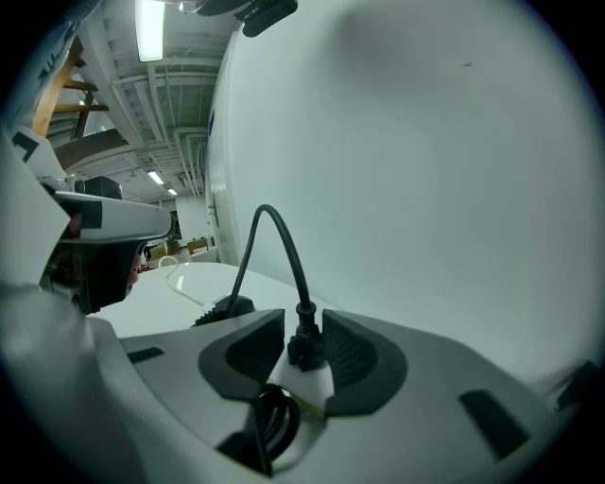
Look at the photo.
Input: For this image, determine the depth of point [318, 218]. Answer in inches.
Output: Its depth is about 7.7 inches.
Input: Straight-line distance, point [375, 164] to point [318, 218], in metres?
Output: Just about 0.101 metres.
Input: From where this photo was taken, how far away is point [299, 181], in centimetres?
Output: Looks like 20.7 centimetres.
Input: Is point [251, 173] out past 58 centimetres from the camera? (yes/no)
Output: no
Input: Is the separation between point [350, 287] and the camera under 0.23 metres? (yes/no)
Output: yes
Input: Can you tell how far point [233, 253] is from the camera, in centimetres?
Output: 82.4 centimetres from the camera.
